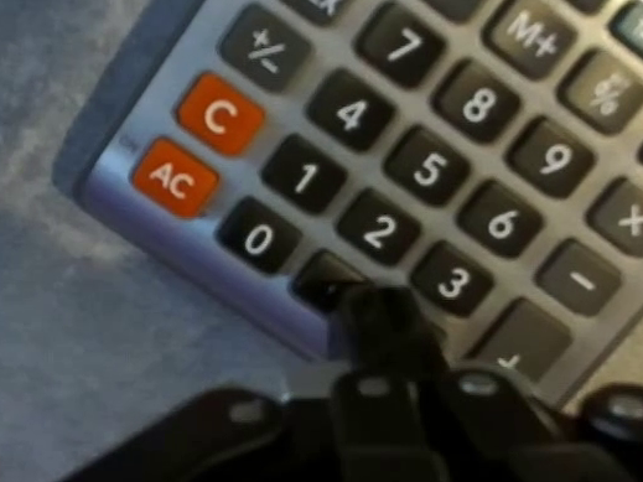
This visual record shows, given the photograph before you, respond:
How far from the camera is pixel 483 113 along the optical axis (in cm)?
16.8

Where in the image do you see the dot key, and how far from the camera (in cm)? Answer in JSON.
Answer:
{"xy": [325, 279], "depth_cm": 17.4}

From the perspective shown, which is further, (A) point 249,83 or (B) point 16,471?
(B) point 16,471

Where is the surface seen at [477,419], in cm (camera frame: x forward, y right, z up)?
(12.2, 2.0, -2.3)

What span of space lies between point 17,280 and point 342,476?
4.02 inches

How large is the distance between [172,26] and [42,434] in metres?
0.089

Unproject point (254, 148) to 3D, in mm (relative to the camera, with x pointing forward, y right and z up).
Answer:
(167, -13, 17)

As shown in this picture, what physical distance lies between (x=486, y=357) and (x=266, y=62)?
70 mm

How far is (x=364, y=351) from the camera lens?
143 millimetres

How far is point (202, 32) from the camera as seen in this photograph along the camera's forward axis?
0.526 feet

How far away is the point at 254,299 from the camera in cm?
17.5

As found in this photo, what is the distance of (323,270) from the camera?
17.3 cm

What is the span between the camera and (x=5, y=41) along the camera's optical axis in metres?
0.168

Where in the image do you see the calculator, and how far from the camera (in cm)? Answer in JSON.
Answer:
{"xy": [202, 206], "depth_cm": 16.8}

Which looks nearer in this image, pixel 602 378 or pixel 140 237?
pixel 140 237

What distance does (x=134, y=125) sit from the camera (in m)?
0.163

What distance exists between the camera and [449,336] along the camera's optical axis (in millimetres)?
179

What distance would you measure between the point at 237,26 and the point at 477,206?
0.180 ft

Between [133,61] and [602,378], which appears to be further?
[602,378]
